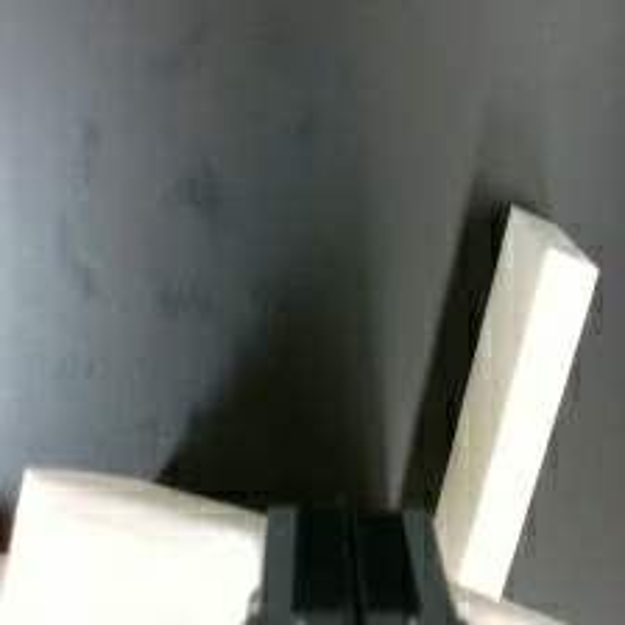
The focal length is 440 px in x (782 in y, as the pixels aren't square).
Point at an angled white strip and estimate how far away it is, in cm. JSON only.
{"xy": [542, 285], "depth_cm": 16.0}
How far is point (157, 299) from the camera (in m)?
0.184
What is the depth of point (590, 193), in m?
0.183
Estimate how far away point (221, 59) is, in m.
0.165
